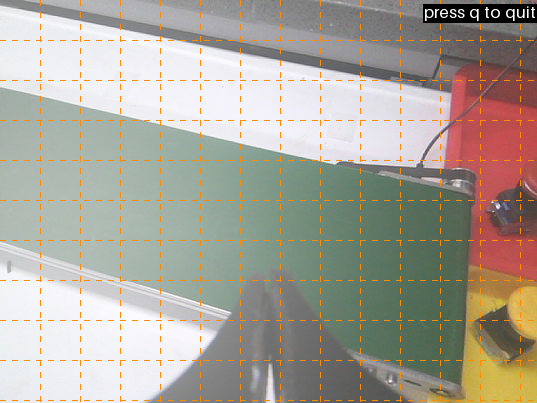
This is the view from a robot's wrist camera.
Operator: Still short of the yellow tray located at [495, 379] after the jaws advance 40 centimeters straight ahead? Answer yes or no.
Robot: no
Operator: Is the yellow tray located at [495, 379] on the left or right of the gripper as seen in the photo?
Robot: right
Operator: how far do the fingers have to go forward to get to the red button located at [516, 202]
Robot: about 23.6 centimeters
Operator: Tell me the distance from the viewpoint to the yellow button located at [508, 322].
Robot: about 29.8 centimeters
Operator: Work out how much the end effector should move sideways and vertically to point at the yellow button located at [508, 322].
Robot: right 17.1 centimeters, down 12.1 centimeters
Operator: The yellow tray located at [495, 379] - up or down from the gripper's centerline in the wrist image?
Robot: down
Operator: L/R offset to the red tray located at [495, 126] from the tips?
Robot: right 25.3 centimeters
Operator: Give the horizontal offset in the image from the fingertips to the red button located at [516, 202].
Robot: right 21.8 centimeters
